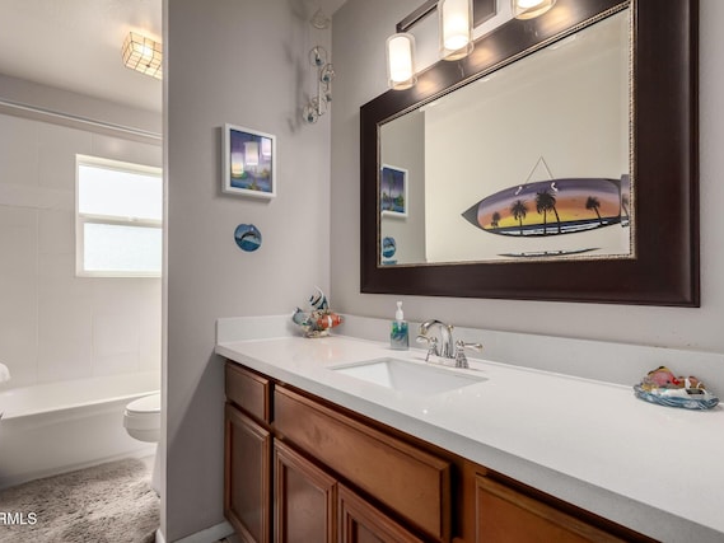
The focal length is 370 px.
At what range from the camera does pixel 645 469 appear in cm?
53

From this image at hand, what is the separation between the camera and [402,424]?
779 mm

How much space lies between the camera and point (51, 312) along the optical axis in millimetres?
2708

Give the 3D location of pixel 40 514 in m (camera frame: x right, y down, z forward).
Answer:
(-1.59, 1.20, 1.80)

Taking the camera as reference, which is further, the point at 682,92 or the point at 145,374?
the point at 145,374

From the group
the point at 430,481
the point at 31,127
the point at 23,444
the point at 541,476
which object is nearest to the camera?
the point at 541,476

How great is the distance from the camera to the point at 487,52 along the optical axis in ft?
4.16

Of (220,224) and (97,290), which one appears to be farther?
(97,290)

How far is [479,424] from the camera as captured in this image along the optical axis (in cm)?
70

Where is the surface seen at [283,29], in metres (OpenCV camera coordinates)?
(-0.41, -1.25, 1.91)

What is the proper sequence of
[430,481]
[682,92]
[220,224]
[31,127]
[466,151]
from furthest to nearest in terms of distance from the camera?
[31,127]
[220,224]
[466,151]
[682,92]
[430,481]

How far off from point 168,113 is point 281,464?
4.79 feet

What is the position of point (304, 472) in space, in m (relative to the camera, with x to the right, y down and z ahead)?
(-0.17, 0.60, 1.10)

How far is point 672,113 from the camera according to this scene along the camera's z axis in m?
0.88

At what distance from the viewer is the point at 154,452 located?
8.30ft

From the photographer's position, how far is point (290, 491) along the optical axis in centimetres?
119

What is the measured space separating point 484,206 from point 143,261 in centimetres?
302

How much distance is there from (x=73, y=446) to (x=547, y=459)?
2.75 meters

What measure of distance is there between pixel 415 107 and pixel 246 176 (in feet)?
2.69

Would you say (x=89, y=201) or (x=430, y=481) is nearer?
(x=430, y=481)

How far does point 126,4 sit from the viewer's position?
1.97m

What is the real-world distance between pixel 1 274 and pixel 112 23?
1.86 meters

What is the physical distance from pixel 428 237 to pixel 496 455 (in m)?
1.00
